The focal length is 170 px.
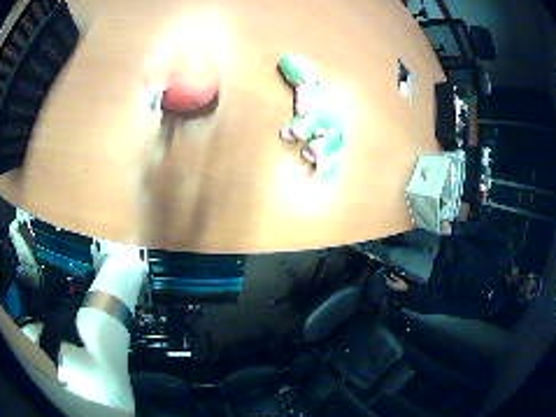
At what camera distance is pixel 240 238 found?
0.373 metres

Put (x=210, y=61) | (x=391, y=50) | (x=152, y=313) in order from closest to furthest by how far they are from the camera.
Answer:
(x=210, y=61) < (x=152, y=313) < (x=391, y=50)

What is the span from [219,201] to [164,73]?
237mm

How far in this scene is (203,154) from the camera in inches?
11.36

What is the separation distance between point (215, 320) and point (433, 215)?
66.55 inches

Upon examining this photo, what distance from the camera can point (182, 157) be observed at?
0.897 ft

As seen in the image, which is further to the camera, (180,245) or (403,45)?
(403,45)

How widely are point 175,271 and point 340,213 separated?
459mm

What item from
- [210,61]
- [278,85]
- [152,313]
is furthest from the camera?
[152,313]

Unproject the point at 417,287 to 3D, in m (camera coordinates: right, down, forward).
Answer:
(0.915, 0.565, 0.915)

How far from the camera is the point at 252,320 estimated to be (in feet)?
4.997

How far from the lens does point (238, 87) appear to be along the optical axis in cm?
27.3

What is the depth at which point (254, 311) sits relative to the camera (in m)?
1.496

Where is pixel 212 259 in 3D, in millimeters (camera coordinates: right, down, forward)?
(-153, 125, 398)

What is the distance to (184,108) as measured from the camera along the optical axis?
0.207 m

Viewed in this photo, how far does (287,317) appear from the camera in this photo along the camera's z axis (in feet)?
5.650

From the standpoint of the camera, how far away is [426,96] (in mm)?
637

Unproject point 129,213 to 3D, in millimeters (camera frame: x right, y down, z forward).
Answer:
(-271, 19, 257)

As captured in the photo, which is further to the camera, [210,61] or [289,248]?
[289,248]

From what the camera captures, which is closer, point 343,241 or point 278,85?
point 278,85

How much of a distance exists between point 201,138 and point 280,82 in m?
0.202

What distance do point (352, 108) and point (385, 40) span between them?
1.365 ft

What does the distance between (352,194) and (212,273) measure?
442 mm
